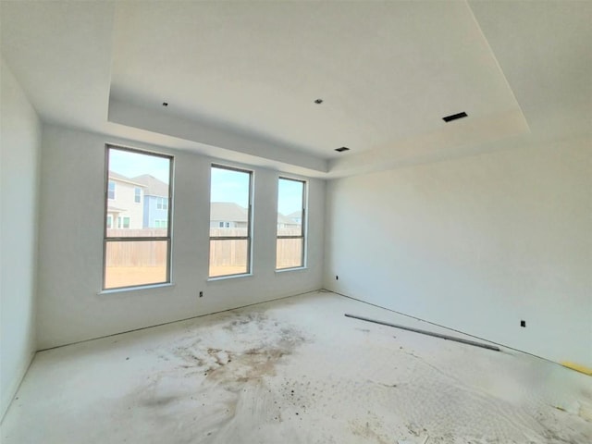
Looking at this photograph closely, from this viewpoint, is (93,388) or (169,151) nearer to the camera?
(93,388)

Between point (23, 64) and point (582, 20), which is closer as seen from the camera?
point (582, 20)

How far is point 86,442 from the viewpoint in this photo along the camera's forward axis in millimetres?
1742

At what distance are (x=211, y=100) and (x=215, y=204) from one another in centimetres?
194

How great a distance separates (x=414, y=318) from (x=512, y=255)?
1.76 metres

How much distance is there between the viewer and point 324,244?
20.1 ft

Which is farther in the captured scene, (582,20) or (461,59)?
(461,59)

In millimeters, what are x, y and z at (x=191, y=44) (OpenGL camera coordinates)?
(-823, 1389, -1995)

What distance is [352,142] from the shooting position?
13.8 feet

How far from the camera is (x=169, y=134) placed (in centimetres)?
334

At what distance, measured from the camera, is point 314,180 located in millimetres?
5918

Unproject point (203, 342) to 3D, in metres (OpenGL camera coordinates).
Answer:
(-1.19, -1.55, -3.28)

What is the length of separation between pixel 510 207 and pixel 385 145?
1953mm

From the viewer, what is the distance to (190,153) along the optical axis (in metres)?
4.07

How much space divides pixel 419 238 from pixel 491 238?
1025mm

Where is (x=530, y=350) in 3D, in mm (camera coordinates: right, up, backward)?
(2969, -1622, -3221)

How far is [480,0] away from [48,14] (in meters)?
2.28

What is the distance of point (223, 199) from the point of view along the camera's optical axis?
14.9 feet

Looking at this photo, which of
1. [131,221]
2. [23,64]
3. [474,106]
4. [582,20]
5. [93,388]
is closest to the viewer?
[582,20]

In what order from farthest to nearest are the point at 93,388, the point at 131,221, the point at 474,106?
the point at 131,221, the point at 474,106, the point at 93,388

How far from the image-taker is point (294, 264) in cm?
575

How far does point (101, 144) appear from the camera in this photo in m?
3.31

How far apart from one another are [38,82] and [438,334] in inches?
207
